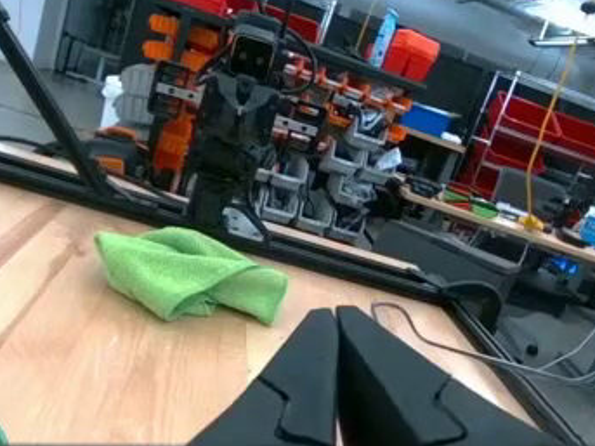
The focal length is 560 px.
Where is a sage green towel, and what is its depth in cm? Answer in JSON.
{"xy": [176, 271], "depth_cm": 52.8}
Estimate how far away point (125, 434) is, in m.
0.359
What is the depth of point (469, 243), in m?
2.631
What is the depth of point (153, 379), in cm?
42.5
